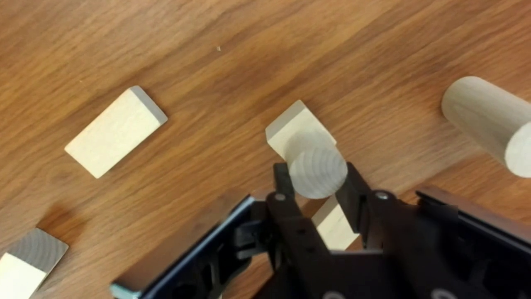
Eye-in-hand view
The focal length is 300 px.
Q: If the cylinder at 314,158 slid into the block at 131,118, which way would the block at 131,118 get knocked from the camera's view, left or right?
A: left
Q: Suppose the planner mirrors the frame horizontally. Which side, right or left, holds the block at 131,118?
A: right
